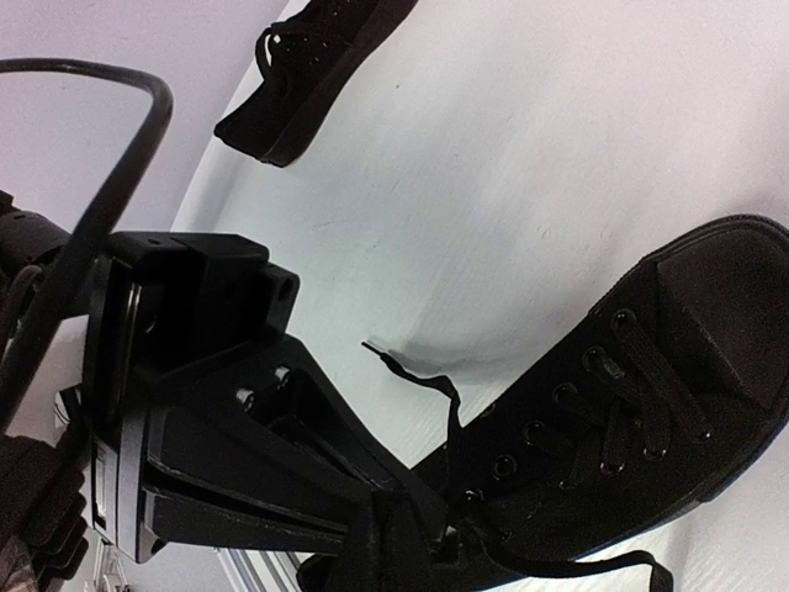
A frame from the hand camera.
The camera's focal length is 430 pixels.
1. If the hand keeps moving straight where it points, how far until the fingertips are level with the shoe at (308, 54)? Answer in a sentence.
For the fingertips to be even with the shoe at (308, 54), the arm must advance 30.0 cm.
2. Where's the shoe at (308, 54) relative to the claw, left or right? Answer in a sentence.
To reach the shoe at (308, 54), the hand has to go left.
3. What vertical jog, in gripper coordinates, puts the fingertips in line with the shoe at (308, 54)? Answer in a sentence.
The TCP, moving up or down in the tool frame to center on the shoe at (308, 54), needs to go 12.9 cm up.
